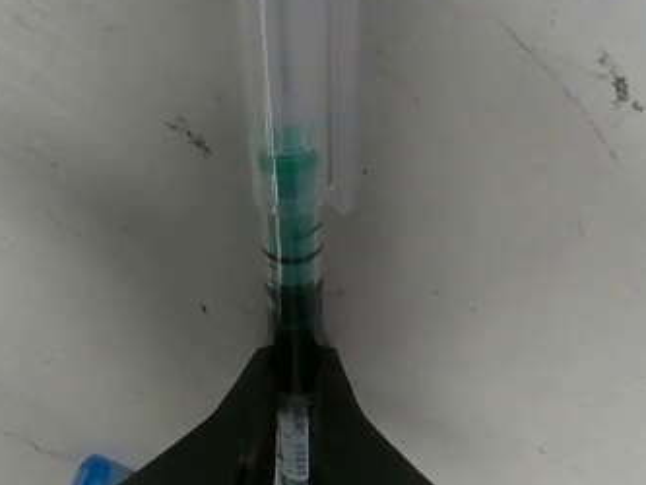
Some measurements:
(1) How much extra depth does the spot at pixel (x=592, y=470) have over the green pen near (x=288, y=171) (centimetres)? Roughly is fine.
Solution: 6
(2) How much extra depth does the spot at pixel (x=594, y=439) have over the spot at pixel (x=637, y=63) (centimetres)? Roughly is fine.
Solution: 6
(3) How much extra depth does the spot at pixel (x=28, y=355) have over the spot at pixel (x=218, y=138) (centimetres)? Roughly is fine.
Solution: 3
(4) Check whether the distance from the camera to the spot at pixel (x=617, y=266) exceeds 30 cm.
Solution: no
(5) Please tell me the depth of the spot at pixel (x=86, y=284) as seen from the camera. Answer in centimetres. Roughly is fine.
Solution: 13
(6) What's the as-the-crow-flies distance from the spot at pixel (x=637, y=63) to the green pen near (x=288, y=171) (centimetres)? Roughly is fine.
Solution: 5
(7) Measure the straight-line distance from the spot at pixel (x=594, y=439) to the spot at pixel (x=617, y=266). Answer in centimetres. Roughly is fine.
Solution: 5
